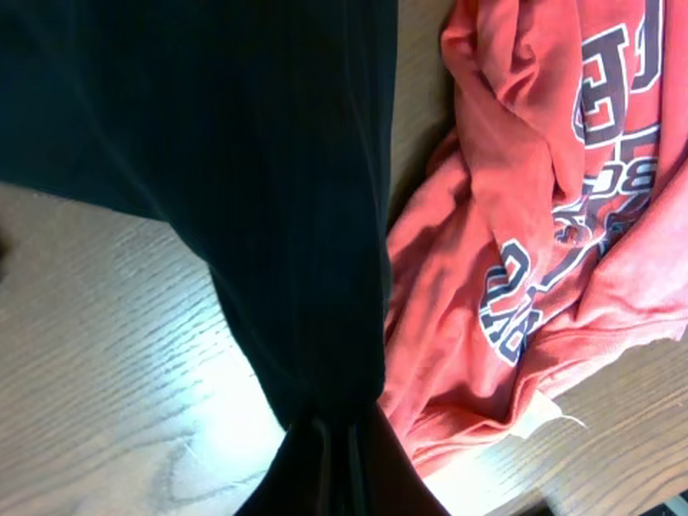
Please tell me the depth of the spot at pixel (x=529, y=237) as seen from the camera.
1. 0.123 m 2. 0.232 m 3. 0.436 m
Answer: 2
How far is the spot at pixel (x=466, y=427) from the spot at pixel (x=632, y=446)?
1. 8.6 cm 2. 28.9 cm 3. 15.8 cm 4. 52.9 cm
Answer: 3
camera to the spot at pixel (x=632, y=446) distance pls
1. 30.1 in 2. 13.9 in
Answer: 2
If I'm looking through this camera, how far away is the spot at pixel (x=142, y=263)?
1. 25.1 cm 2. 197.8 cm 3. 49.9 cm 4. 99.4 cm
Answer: 1
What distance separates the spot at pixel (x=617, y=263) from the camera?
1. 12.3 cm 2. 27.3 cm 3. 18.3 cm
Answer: 2
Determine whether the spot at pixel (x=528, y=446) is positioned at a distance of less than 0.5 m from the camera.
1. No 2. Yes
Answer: 2
